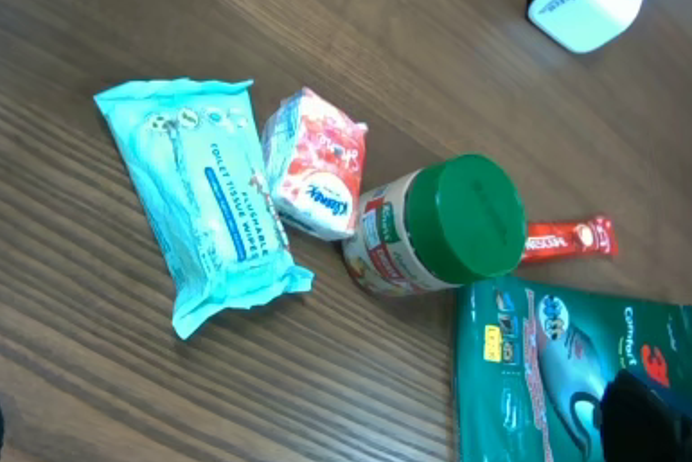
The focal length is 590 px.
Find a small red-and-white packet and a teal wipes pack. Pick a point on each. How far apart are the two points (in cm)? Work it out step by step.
Small red-and-white packet: pixel (311, 137), depth ≈ 31.8 cm
Teal wipes pack: pixel (180, 119), depth ≈ 28.5 cm
Gap in the image plane ≈ 6.5 cm
Depth gap = 31.8 - 28.5 = 3.3 cm
Distance = √(gap in the image plane² + depth gap²) = √(6.5² + 3.3²) = 7.3 cm
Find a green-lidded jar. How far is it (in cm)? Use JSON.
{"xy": [439, 222], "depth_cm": 28.3}
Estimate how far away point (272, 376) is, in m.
0.307
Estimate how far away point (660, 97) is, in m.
0.624
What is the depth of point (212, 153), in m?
0.285
